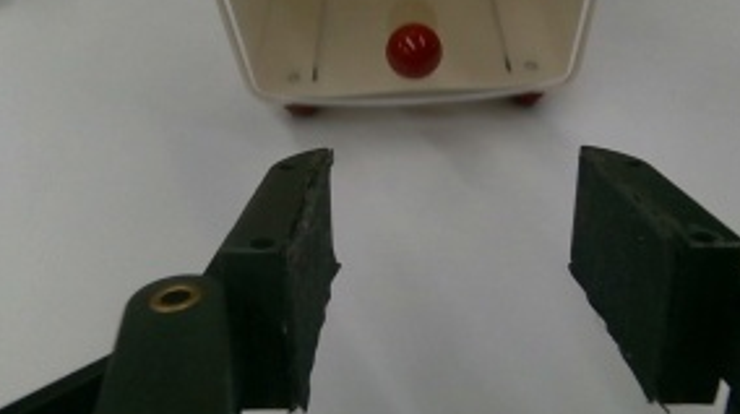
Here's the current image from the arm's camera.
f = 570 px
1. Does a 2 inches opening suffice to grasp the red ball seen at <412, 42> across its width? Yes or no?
Yes.
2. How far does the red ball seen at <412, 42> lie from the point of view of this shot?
Approx. 17.4 centimeters.
